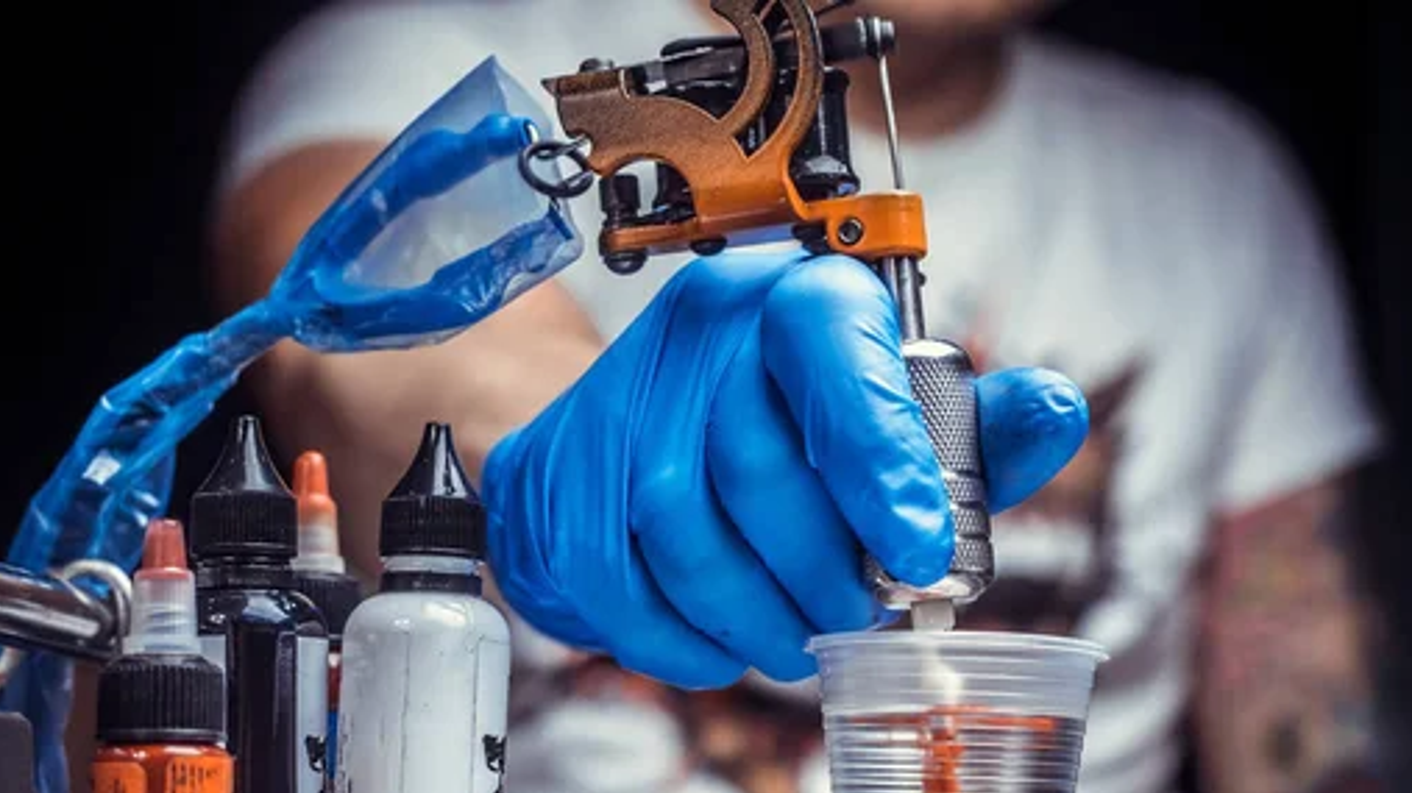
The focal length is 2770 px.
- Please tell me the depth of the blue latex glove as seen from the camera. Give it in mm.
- About 716 mm.
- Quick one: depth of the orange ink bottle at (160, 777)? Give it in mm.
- About 613 mm.
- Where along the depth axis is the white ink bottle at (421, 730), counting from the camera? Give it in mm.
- About 648 mm.
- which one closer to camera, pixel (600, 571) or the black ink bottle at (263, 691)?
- The black ink bottle at (263, 691).
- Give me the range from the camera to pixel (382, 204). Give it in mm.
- About 715 mm.
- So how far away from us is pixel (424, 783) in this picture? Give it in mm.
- About 647 mm.
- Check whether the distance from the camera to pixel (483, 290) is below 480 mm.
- No.
